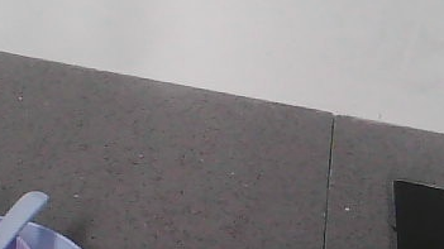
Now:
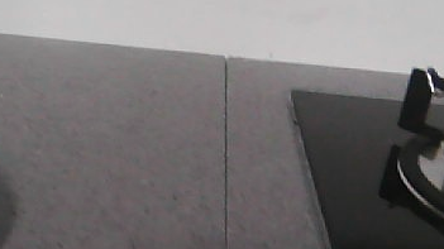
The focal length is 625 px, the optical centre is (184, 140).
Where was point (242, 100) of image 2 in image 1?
[344, 188]
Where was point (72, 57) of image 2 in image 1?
[186, 114]
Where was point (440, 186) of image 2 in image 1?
out of view
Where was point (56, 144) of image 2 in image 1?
out of view
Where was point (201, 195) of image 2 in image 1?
out of view
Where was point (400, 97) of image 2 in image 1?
out of view
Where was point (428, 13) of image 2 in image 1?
out of view
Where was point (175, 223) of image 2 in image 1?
out of view
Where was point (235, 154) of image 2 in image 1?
out of view
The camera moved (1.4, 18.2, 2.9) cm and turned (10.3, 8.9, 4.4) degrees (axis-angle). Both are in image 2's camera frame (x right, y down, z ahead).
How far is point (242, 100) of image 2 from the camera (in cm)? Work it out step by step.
Same point in image 1: (344, 188)
Lens distortion: small
Without the rotation = (344, 188) rotated by (-10.3, -8.9, -4.4) degrees = (254, 292)
Parallax in y = 292 − 100 = 192 px
Pixels from centre = 292 − 140 = 152 px
Depth = (focal length × move down − pixels from centre × move ahead) / parallax = (625 × 18.2 − 152 × 2.9) / 192 = (11375 − 440.8) / 192 = 10934.2 / 192 = 56.9 cm
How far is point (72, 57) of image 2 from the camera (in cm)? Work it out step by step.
Same point in image 1: (186, 114)
Lens distortion: small
Without the rotation = (186, 114) rotated by (-10.3, -8.9, -4.4) degrees = (90, 231)
Parallax in y = 231 − 57 = 174 px
Pixels from centre = 231 − 140 = 91 px
Depth = (focal length × move down − pixels from centre × move ahead) / parallax = (625 × 18.2 − 91 × 2.9) / 174 = (11375 − 263.9) / 174 = 11111.1 / 174 = 63.9 cm
